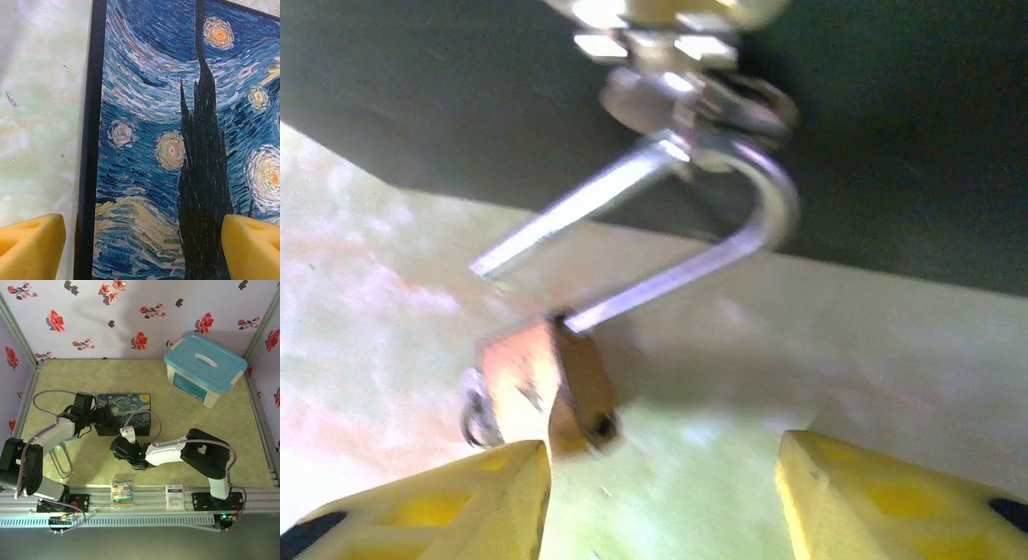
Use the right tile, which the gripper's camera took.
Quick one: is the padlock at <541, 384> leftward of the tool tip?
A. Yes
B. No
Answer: A.
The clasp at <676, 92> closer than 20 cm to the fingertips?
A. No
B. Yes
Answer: B.
